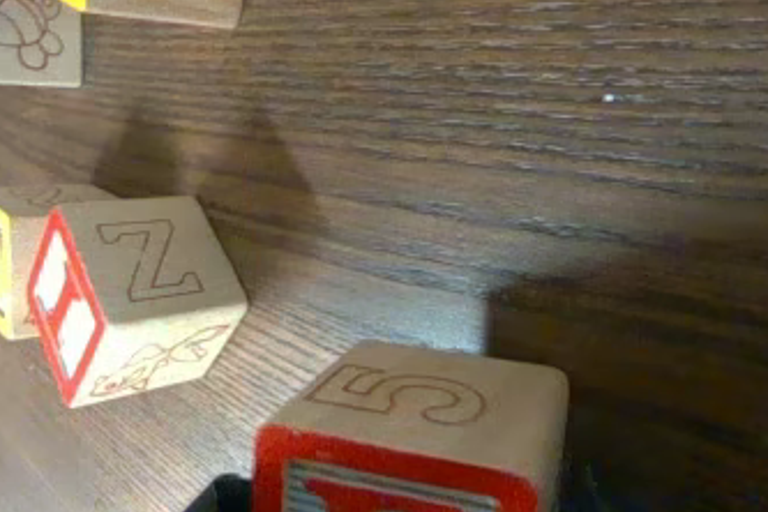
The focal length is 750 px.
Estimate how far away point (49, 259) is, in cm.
14.6
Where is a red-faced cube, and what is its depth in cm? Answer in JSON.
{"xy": [137, 296], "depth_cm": 13.7}
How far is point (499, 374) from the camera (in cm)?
9.3
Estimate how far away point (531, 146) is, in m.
0.099
